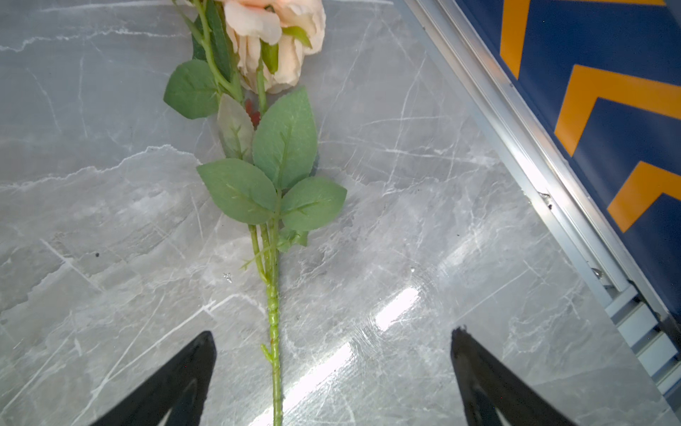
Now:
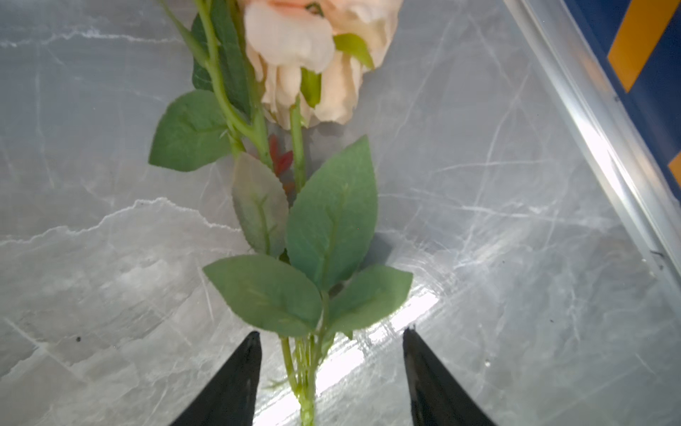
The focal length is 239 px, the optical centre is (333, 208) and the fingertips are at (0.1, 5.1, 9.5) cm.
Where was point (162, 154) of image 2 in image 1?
[172, 99]
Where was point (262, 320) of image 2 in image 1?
[236, 210]
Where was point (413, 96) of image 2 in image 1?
[346, 72]
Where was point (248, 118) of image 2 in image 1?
[229, 78]
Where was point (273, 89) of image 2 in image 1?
[244, 56]
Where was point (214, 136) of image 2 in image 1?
[206, 95]
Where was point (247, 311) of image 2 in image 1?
[226, 204]
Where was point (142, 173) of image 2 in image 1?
[153, 126]
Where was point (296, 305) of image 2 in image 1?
[259, 197]
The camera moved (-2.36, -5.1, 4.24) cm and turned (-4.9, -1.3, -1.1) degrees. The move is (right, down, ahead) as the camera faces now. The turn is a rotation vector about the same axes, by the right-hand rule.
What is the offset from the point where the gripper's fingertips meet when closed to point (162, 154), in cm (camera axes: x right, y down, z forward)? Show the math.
Match in image 1: (172, 99)
Lens distortion: small, but non-square pixels can throw off triangulation
Estimated depth ≈ 9.1 cm
Right of the camera ≈ -6.5 cm
Down from the camera ≈ -1.9 cm
From the fingertips = (right, down, depth) - fingertips = (-6.5, -1.9, 9.1) - (0.1, 5.1, 9.5) = (-6.6, -7.0, -0.4) cm
Between the fingers? no
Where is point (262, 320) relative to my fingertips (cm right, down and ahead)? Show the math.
Match in image 1: (236, 210)
Lens distortion: small
Corrected for the turn = (236, 210) rotated by (4.9, 1.3, 1.1) degrees = (242, 188)
Shift in y = 188 - 320 = -132 px
Pixels from centre = 188 - 208 = -20 px
Depth = (focal length * move down - pixels from centre * move ahead) / shift = (239 * (-5.1) - (-20) * 4.24) / (-132) = (-1218.9 - (-84.8)) / (-132) = -1134.1 / (-132) = 8.6 cm
Right of the camera ≈ -2.6 cm
Down from the camera ≈ 3.8 cm
From the fingertips = (right, down, depth) - fingertips = (-2.6, 3.8, 8.6) - (0.1, 5.1, 9.5) = (-2.7, -1.3, -0.9) cm
Between the fingers? maybe
